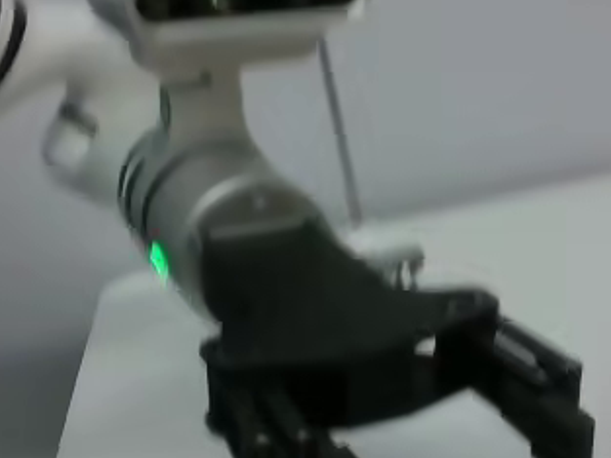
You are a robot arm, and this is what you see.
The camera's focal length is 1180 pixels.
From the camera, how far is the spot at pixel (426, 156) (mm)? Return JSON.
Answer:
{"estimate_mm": 864}
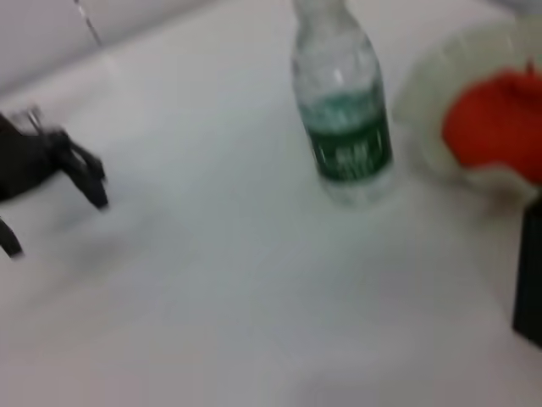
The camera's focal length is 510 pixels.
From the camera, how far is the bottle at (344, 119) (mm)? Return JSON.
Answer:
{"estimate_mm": 337}
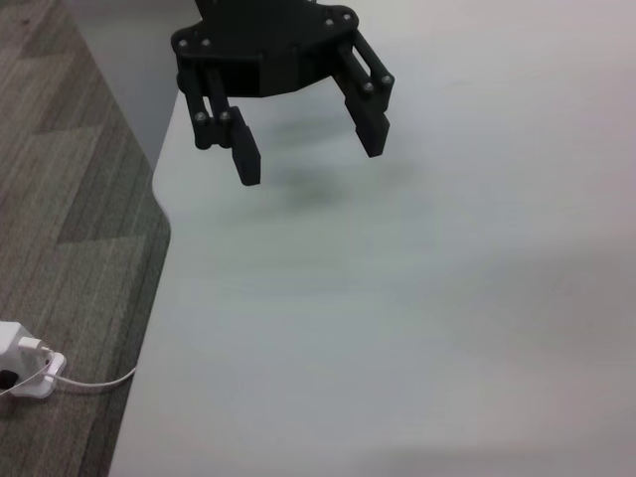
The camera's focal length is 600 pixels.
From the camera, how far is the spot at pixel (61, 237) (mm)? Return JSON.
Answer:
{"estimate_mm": 1527}
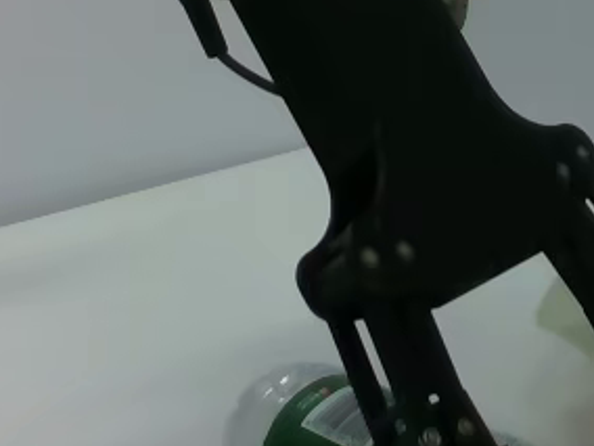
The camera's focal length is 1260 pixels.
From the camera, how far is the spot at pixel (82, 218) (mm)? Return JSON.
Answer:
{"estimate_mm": 847}
